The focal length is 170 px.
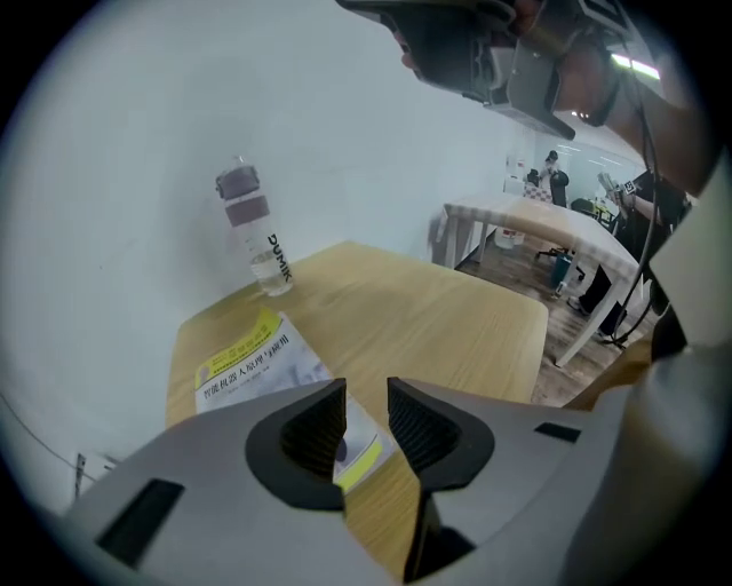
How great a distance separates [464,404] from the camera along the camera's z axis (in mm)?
61

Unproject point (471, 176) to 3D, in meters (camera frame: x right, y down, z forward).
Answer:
(0.828, -0.911, 1.075)

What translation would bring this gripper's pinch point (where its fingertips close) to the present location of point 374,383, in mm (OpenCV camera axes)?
(3, 57, 86)

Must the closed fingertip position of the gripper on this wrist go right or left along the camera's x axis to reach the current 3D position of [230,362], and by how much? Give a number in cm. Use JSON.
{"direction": "left", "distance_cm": 22.4}

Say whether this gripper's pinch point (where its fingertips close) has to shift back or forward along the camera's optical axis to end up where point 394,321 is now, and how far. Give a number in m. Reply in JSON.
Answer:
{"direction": "forward", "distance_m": 0.167}

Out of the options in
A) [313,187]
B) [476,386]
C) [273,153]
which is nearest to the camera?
[476,386]

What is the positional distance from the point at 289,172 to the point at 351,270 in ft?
1.128

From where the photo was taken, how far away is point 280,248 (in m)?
0.359

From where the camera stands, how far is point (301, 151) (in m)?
0.404

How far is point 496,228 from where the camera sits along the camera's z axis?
189.4cm

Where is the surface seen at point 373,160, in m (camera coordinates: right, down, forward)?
(0.029, -0.504, 0.562)

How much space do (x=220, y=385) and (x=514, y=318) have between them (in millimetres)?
468

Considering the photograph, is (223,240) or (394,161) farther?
(394,161)

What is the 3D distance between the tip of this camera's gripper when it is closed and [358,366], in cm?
11.9

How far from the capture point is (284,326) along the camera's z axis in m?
0.279

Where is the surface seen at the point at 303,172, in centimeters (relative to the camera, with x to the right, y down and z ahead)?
(-18.5, -36.3, 43.9)

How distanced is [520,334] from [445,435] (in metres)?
0.258

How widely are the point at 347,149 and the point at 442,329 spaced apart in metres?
0.616

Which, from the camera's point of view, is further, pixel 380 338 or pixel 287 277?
pixel 287 277

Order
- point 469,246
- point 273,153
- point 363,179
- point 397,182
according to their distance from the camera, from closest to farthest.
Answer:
point 273,153 < point 363,179 < point 397,182 < point 469,246

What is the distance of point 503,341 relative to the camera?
20.7cm

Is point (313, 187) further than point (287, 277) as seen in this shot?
Yes

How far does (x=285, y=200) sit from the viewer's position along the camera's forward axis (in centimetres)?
44.6

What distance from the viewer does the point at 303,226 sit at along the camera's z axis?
0.516 metres

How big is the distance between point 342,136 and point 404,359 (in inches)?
25.97

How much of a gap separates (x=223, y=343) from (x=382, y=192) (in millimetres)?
731

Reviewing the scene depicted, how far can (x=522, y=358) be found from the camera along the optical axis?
179 millimetres
